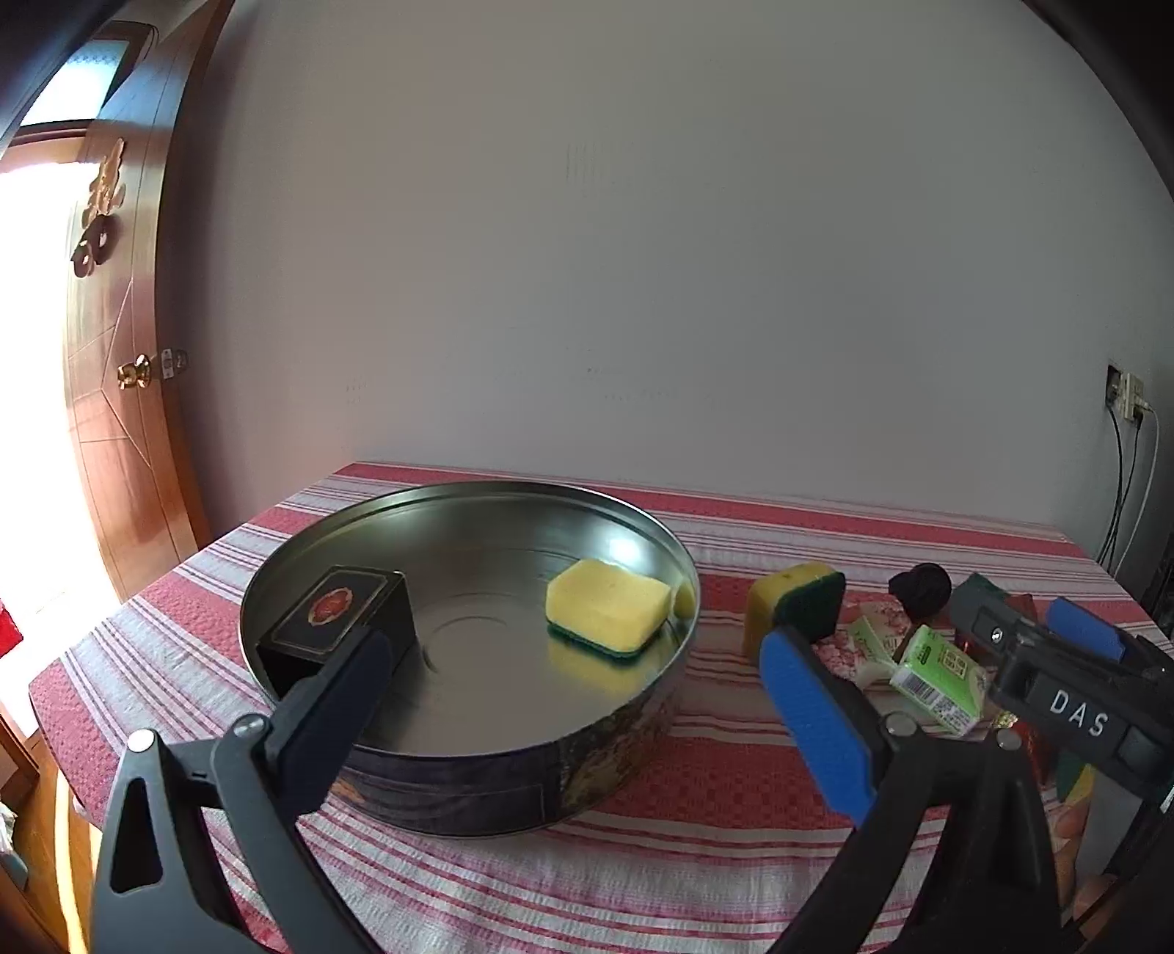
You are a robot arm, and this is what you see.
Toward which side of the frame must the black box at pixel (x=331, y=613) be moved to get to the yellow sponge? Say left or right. right
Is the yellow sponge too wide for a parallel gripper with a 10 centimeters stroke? No.
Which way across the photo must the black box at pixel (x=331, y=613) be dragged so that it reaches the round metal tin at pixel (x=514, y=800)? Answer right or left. right
